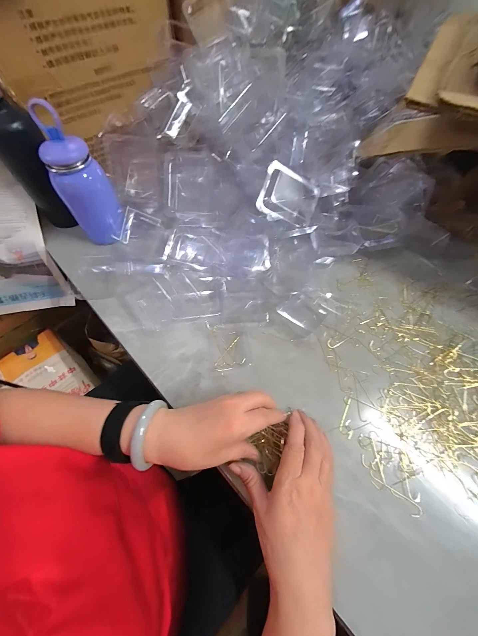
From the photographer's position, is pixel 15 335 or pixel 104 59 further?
pixel 15 335

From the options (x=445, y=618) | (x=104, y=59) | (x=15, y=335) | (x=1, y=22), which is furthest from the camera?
(x=15, y=335)

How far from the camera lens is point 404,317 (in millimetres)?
391

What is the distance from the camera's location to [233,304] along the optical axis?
0.388m

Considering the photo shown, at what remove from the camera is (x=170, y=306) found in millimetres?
385

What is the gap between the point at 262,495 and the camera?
0.837 ft

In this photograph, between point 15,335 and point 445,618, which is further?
point 15,335

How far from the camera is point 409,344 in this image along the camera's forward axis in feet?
1.210

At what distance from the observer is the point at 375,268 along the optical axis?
17.15 inches

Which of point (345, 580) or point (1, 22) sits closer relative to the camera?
point (345, 580)

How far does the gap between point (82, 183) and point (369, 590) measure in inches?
23.74

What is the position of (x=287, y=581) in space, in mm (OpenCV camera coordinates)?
(42, 225, 207)

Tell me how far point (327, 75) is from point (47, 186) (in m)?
0.509

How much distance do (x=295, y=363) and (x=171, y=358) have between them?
0.179 metres

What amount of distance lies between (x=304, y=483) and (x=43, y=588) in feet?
0.695

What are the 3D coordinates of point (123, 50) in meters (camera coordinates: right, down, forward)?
(-0.187, -0.435, 0.393)

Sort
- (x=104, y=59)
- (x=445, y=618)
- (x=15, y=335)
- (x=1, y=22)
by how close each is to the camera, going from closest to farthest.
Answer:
(x=445, y=618)
(x=1, y=22)
(x=104, y=59)
(x=15, y=335)

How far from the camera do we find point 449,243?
1.540 feet

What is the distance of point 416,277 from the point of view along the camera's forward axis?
430 millimetres

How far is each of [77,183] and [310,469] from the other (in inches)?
18.69

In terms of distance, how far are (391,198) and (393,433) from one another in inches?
15.47

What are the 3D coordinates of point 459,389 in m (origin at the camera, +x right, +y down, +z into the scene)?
(0.310, 0.101, 0.340)

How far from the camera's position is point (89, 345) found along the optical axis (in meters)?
0.744
